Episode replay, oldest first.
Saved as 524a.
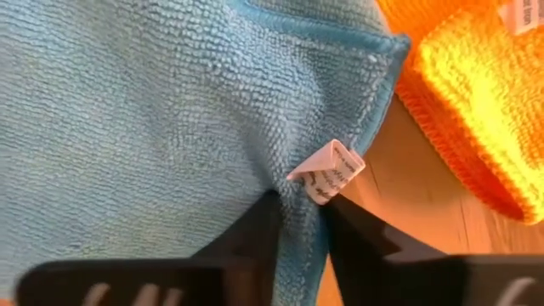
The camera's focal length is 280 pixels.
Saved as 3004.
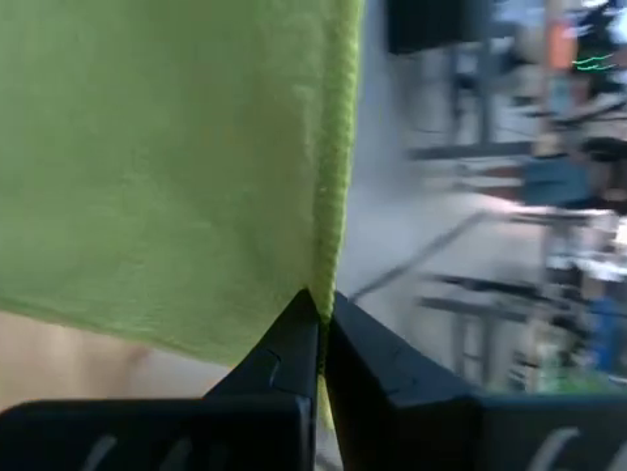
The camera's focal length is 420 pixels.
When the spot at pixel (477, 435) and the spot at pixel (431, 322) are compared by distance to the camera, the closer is the spot at pixel (477, 435).
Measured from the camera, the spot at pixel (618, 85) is 2.971 m away.
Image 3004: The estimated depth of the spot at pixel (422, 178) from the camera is 3.145 m.
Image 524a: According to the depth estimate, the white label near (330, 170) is 0.091 m from the camera.
